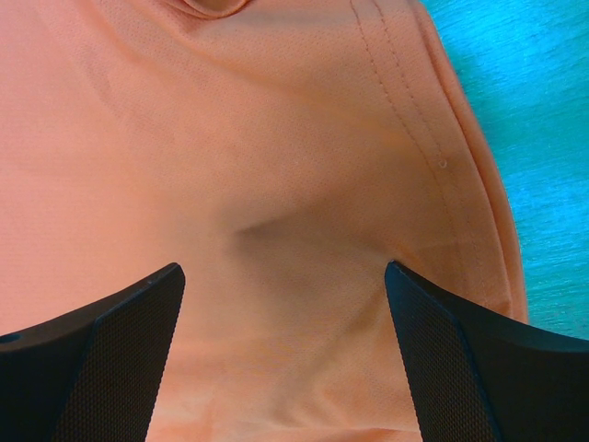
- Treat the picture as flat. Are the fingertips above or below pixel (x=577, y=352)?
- above
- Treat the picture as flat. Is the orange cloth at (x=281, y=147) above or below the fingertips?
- above
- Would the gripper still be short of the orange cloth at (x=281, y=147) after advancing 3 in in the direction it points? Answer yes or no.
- no
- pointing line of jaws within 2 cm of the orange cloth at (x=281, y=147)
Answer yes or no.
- no
